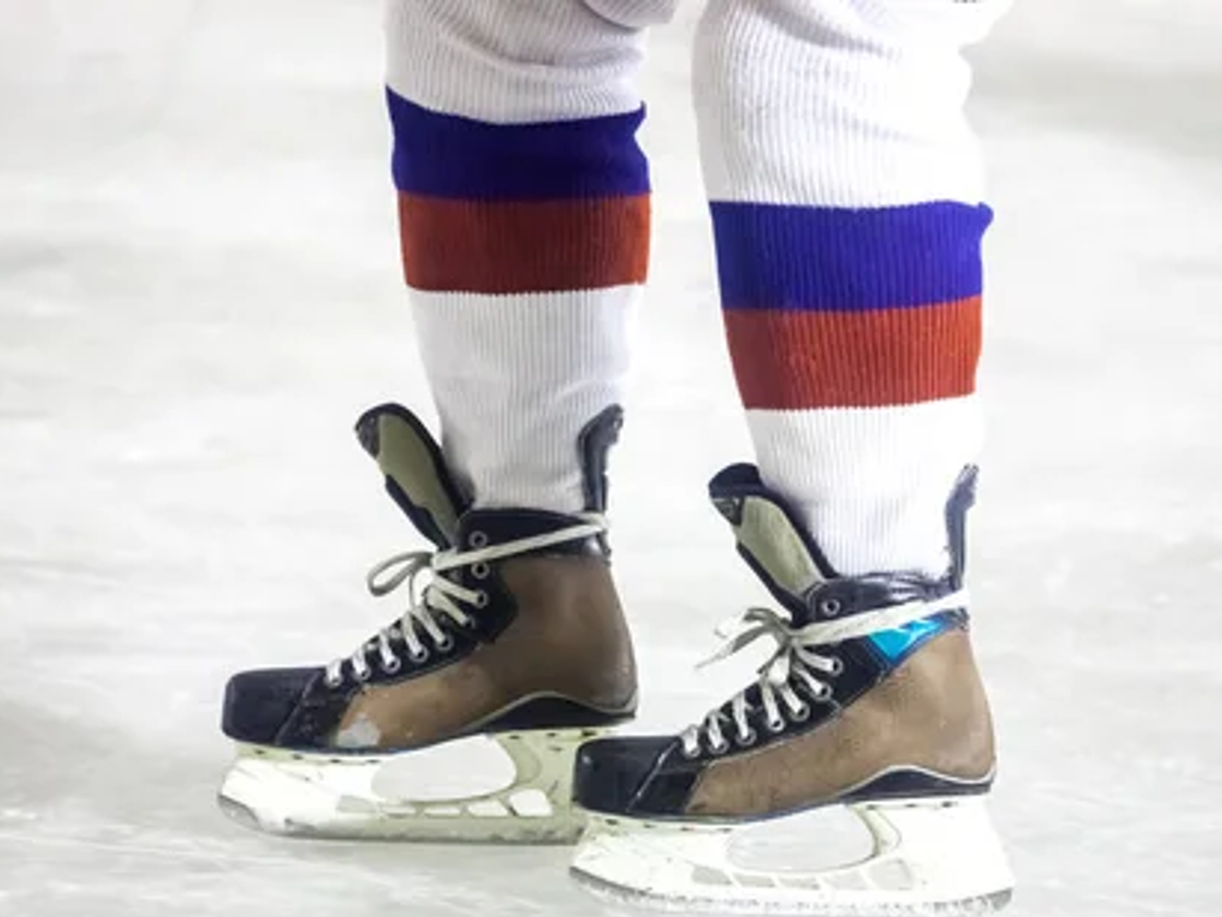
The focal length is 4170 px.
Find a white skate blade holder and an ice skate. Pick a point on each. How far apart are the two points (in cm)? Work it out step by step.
White skate blade holder: pixel (855, 888), depth ≈ 277.2 cm
Ice skate: pixel (817, 746), depth ≈ 277.3 cm
Offset in the image plane ≈ 9.8 cm
Depth offset = 277.3 - 277.2 = 0.1 cm
Distance = √(offset in the image plane² + depth offset²) = √(9.8² + 0.1²) = 9.8 cm
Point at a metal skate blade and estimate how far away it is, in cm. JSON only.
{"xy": [796, 903], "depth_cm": 276.0}
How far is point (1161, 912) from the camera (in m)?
2.80
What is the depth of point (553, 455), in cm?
292.3
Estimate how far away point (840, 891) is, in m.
2.76
